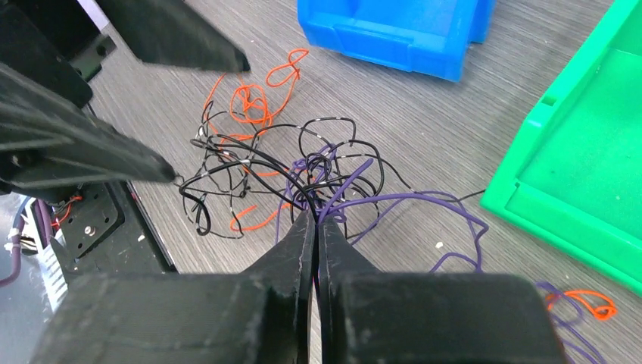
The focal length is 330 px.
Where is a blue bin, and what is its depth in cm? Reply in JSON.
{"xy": [409, 36], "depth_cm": 25.5}
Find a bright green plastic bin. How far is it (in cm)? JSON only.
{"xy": [565, 189], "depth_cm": 23.1}
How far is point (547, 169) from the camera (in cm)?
23.9
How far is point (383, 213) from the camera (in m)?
0.269
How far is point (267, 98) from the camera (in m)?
0.353
